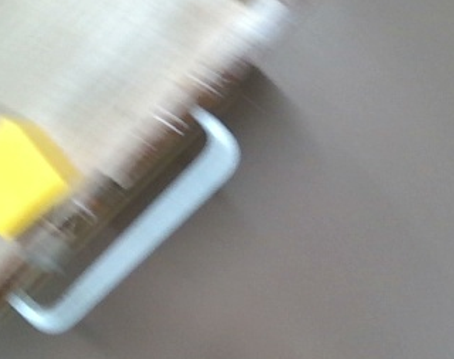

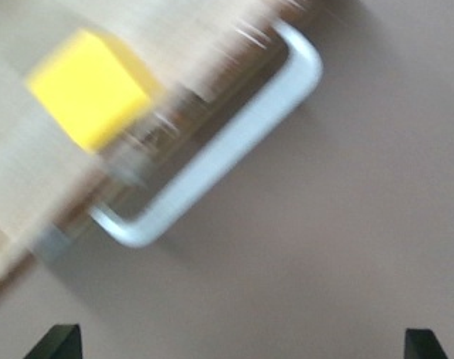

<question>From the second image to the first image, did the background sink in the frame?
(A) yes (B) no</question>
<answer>(A) yes</answer>
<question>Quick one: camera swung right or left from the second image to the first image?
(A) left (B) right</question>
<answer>(B) right</answer>
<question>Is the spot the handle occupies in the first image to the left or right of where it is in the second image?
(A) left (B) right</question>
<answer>(A) left</answer>
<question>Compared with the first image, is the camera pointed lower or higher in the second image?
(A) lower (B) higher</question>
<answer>(A) lower</answer>
